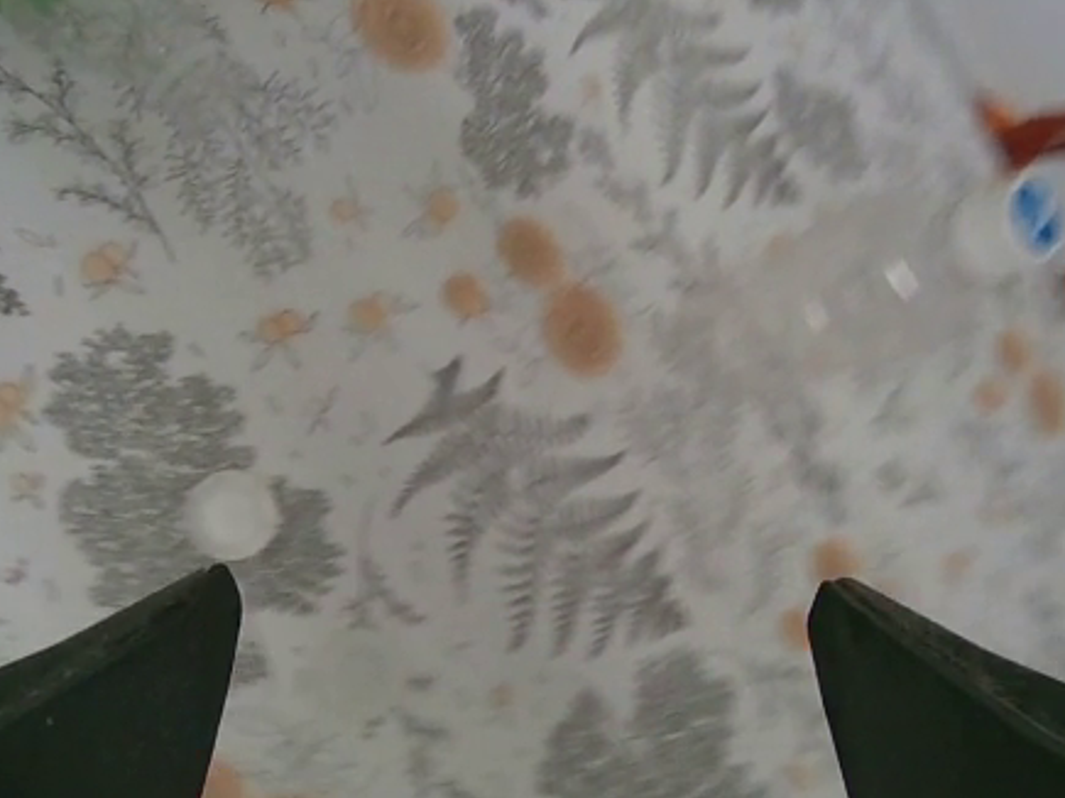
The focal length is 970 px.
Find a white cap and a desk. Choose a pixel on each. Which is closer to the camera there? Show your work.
White cap: pixel (228, 515), depth: about 33.6 cm
Desk: pixel (556, 378), depth: about 41.0 cm
Depths: 33.6 < 41.0
Closer: white cap
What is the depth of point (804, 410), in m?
0.48
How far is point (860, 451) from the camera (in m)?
0.49
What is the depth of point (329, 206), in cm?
37.0
